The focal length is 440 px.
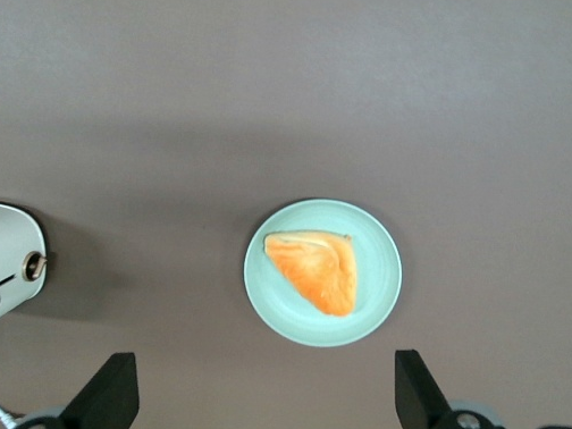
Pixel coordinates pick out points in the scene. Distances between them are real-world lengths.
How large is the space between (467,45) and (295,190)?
0.267m

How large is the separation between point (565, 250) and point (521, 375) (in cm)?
18.6

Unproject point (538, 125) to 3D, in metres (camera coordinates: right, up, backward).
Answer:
(0.305, 0.108, -0.512)

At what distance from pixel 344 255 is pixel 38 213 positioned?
417 mm

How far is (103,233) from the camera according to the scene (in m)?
0.599

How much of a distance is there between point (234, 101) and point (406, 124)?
0.701ft

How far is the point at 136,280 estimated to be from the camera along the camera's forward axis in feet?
2.010

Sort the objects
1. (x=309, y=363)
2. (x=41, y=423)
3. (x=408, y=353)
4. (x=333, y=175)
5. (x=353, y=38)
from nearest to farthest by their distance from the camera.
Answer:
(x=41, y=423), (x=408, y=353), (x=353, y=38), (x=333, y=175), (x=309, y=363)

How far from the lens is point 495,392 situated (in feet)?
1.995

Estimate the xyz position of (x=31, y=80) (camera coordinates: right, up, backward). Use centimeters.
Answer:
(-32.4, 17.2, -55.5)

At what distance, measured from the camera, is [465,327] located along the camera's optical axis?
0.587 meters

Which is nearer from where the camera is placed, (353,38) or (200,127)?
(353,38)

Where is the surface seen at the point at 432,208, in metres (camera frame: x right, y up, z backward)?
(0.186, 0.008, -0.549)

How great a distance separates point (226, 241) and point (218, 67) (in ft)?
0.729

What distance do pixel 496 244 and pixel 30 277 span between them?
23.60 inches

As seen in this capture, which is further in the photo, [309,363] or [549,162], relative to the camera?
[309,363]

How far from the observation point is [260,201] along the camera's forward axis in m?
0.567

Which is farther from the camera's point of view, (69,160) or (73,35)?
(69,160)

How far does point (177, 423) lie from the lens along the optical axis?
66.8 centimetres

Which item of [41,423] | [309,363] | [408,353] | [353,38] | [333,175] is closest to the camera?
[41,423]

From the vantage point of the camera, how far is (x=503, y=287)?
568 mm

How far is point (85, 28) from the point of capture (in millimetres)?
532

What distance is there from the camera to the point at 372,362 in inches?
24.10
